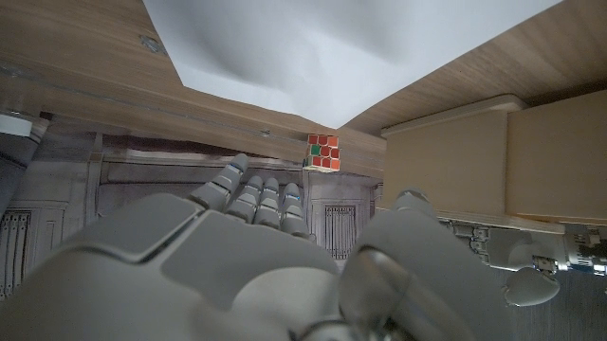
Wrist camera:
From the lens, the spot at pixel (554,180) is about 16.5 cm away.
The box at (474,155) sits 21.0 cm from the camera.
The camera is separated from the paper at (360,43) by 15.9 cm.
